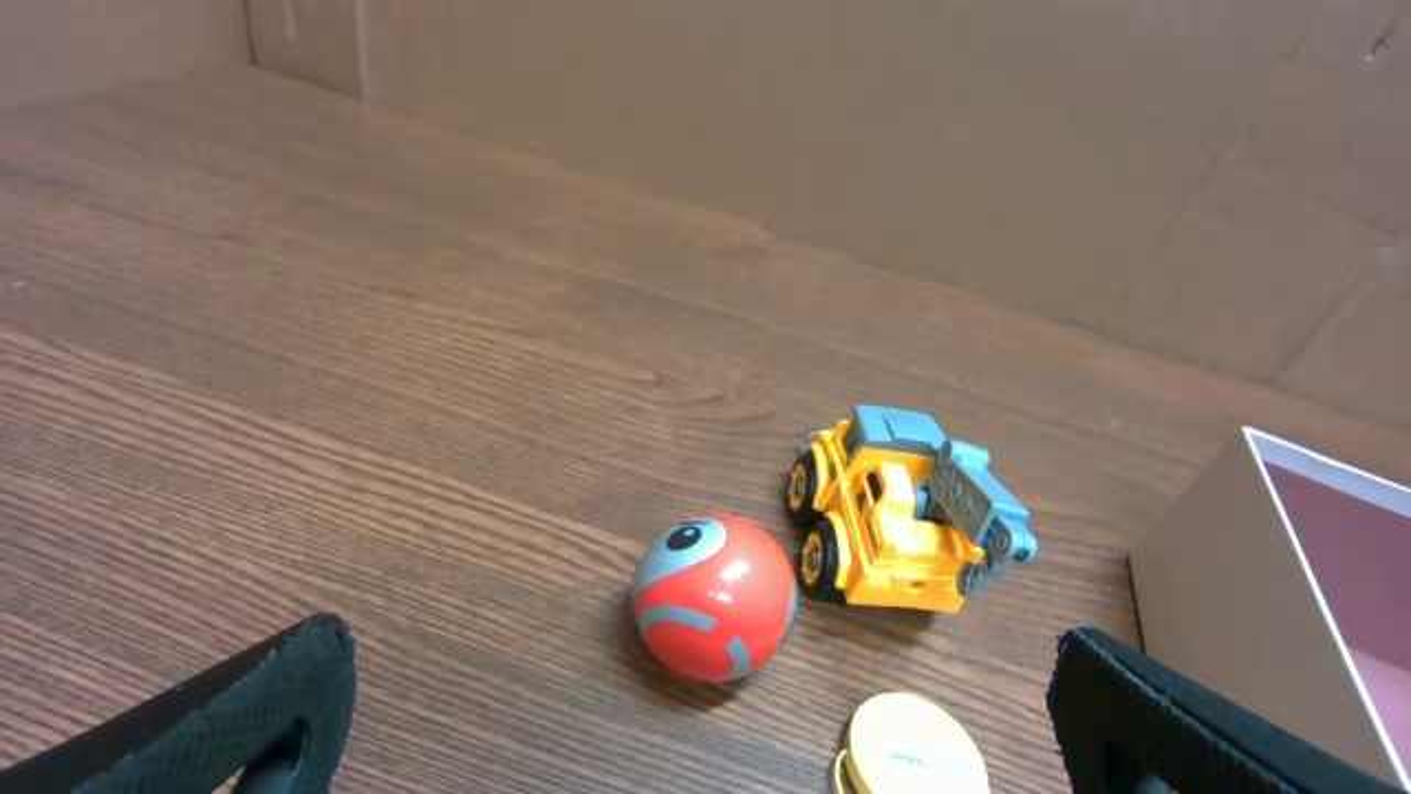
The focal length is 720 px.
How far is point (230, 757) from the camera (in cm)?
7.1
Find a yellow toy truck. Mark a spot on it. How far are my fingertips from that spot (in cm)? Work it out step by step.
Where the fingertips would meet: at (702, 653), depth ≈ 9.5 cm
Yellow toy truck: at (909, 514), depth ≈ 27.7 cm
Ahead = object depth - fingertip depth = 27.7 - 9.5 = 18.2 cm
Right of the fingertips ≈ 7.8 cm
Down from the fingertips ≈ 1.1 cm
Total distance = sqrt(ahead^2 + right^2 + down^2) = sqrt(18.2^2 + 7.8^2 + 1.1^2) = 19.8 cm
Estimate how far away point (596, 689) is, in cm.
25.2
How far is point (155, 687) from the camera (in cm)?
21.9
